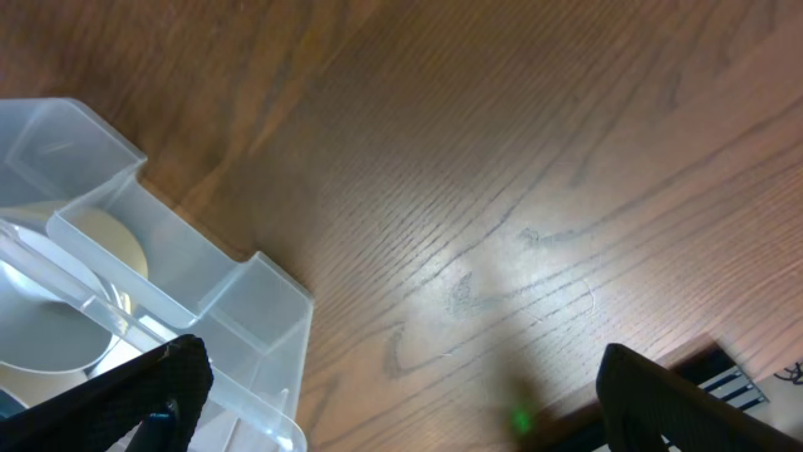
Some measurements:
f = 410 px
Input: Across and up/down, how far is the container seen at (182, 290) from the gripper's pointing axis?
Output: Left: 18 centimetres, down: 12 centimetres
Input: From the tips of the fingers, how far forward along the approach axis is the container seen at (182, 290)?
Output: About 21 centimetres
